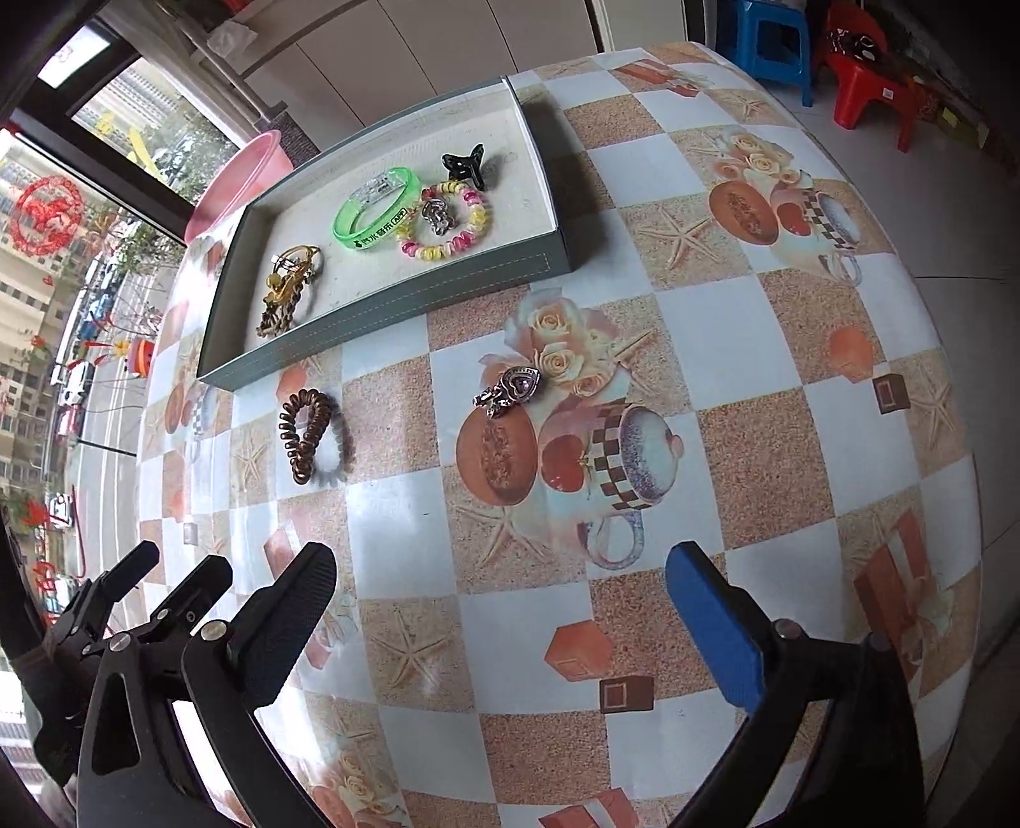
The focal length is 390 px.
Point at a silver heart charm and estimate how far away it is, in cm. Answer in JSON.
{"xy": [507, 391], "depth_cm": 19.0}
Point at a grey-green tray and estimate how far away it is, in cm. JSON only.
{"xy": [382, 313], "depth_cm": 21.4}
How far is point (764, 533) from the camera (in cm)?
14.4
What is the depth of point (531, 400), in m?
0.193
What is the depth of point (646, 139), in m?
0.205
